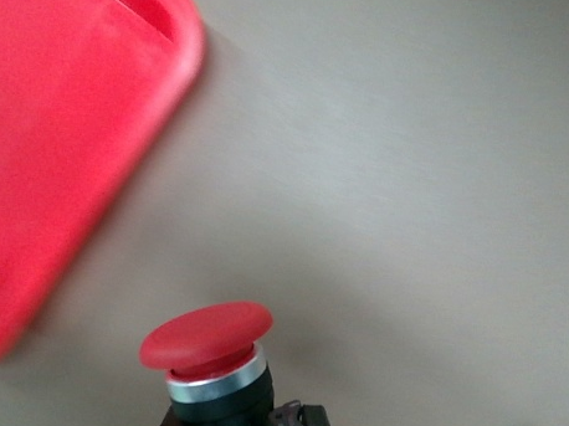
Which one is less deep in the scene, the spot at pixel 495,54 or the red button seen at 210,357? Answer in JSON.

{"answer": "red button seen at 210,357"}

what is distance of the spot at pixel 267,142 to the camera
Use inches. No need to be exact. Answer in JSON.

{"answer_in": 12}

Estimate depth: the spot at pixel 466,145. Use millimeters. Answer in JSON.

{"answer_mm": 286}

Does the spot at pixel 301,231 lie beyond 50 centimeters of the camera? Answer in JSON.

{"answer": false}

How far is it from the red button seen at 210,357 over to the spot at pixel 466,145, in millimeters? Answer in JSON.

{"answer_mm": 217}

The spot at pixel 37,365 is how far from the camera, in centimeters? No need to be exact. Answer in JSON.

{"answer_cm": 30}

